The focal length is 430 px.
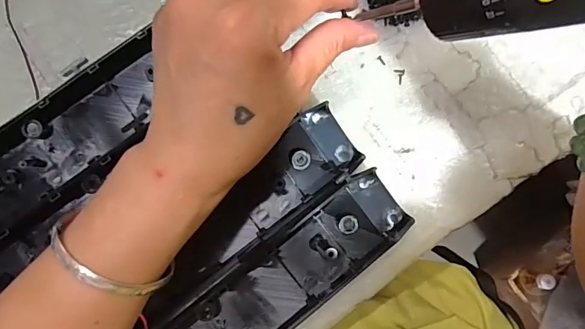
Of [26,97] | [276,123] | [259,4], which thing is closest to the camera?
[259,4]

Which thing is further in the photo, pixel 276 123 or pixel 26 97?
pixel 26 97

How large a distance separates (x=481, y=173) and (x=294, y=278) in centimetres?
14.6

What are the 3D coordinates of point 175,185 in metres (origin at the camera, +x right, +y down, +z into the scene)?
(-0.051, 0.009, 0.183)

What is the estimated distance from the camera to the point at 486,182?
0.297m

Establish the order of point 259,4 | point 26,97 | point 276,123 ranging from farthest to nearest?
point 26,97, point 276,123, point 259,4

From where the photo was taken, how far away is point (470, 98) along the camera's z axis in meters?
0.298

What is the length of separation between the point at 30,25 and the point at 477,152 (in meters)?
0.314

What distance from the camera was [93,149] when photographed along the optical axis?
28.4cm

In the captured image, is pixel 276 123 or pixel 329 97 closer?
pixel 276 123

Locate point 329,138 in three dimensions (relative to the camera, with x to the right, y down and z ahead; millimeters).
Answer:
(25, -17, 288)

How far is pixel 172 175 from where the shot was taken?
0.182 m

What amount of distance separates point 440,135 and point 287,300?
15.2 cm

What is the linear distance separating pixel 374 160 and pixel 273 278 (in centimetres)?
10.5

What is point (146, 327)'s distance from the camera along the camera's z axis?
256 mm

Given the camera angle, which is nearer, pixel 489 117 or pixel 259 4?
pixel 259 4

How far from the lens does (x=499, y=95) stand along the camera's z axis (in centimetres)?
29.7

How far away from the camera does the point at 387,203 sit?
11.20 inches

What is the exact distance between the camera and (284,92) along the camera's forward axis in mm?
182

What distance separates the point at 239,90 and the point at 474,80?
7.85 inches

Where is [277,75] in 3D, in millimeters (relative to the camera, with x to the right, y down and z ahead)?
(-6, -36, 173)

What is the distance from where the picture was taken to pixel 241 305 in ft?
0.911
